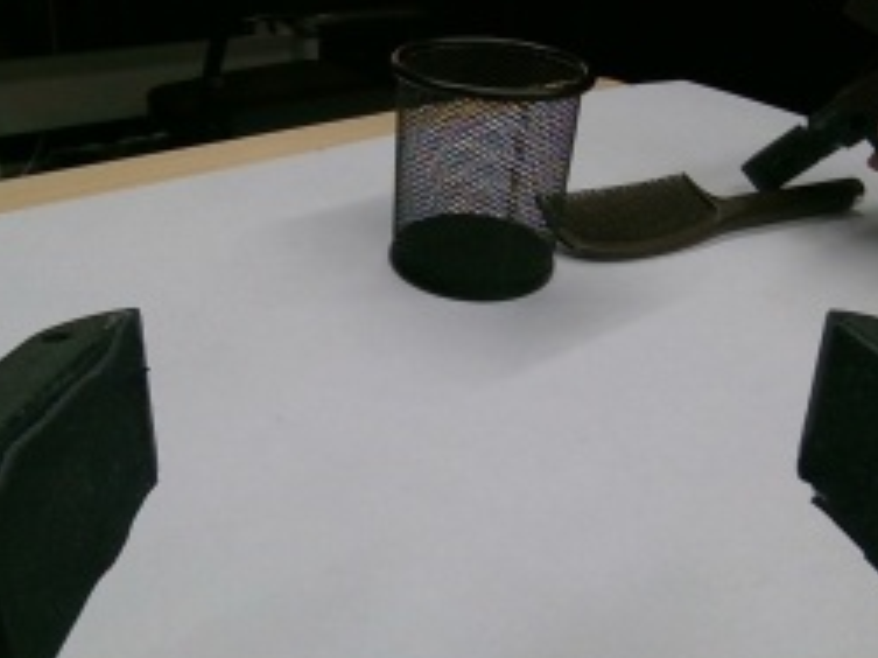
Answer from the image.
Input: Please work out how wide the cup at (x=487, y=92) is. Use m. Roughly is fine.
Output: approx. 0.08 m
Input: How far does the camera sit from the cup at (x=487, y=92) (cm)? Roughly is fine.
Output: approx. 30 cm
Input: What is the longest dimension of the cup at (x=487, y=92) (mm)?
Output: approx. 127 mm
